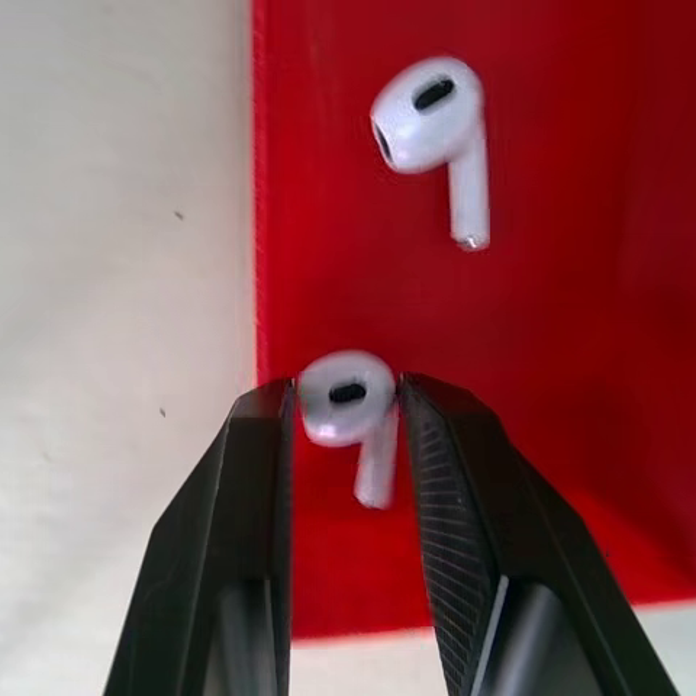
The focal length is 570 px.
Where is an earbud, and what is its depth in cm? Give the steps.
Location: (425, 115)
Edges: (384, 158), (484, 152)
Size in the image = sqrt((484 - 384)^2 + (158 - 152)^2) = 100 px
Physical size: about 1.9 cm
Depth = focal length * physical size / size in the image = 570 * 1.9 / 100 = 10.8 cm
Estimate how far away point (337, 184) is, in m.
0.115
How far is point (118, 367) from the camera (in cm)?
13.0
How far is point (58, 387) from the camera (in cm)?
13.0
